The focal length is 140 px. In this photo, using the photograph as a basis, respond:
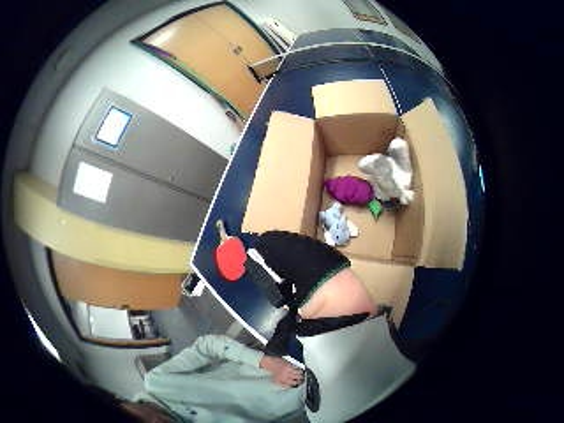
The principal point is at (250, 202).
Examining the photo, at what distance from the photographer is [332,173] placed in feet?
1.186

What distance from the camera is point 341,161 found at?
354 mm

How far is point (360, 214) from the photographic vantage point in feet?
0.933

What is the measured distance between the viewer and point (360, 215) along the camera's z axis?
28.3 centimetres

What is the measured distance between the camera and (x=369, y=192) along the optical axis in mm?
245
